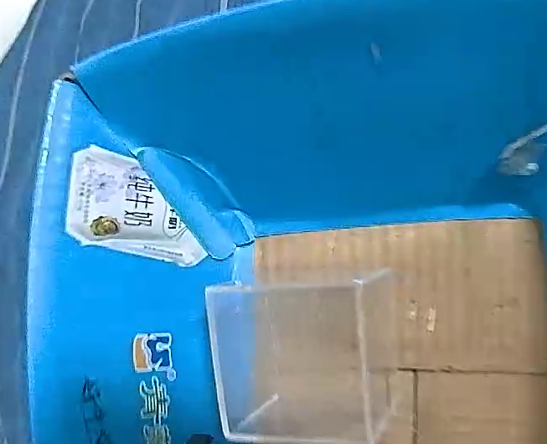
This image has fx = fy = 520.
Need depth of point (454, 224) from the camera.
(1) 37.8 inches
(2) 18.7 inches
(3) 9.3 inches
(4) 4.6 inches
3
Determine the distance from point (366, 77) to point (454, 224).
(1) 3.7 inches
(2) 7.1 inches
1
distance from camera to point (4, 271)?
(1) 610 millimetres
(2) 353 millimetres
2
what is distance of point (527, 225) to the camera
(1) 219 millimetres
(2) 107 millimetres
1
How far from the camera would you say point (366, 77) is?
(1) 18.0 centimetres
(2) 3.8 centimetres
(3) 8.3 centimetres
1
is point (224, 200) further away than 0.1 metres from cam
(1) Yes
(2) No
1
